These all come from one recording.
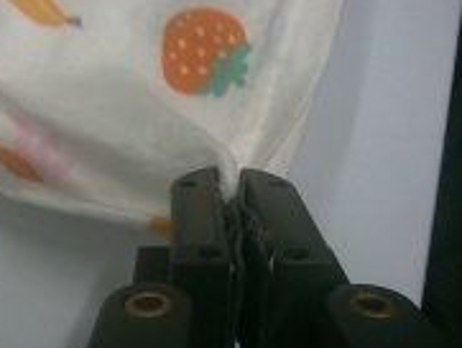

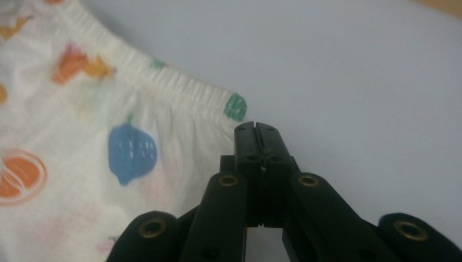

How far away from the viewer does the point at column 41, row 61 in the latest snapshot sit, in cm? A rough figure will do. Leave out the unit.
16
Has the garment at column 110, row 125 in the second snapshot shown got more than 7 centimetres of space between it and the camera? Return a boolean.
true
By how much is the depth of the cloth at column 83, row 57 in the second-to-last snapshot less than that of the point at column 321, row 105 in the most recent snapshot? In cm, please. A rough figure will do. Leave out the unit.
6
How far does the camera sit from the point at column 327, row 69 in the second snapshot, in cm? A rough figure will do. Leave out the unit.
21
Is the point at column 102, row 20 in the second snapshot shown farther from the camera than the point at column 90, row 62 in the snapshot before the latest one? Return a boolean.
true
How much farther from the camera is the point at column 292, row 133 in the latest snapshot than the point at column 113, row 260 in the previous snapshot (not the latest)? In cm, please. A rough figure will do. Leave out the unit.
5
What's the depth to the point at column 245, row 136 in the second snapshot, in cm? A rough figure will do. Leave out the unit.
9
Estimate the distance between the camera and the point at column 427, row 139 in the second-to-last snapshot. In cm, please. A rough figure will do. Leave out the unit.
16
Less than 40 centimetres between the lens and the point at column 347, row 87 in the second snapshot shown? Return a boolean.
true
